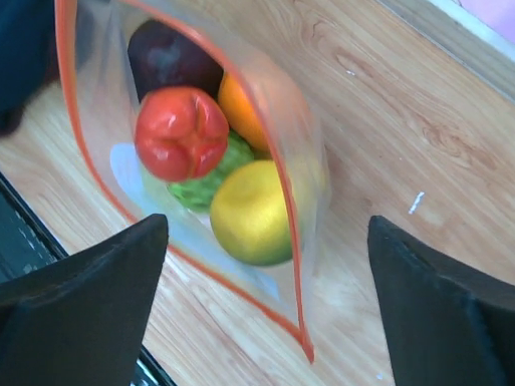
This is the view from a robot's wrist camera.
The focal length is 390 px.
**Question:** How big is the sideways gap from the hand to the fruit near (182, 128), and which way? Measure in centimeters. Answer in JSON. Use signs: + is right.
**Answer:** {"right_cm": -5.4}

**Question:** how far ahead along the gripper direction is the fruit near (182, 128)
Measure in centimeters. Answer in JSON.
**Answer:** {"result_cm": 9.0}

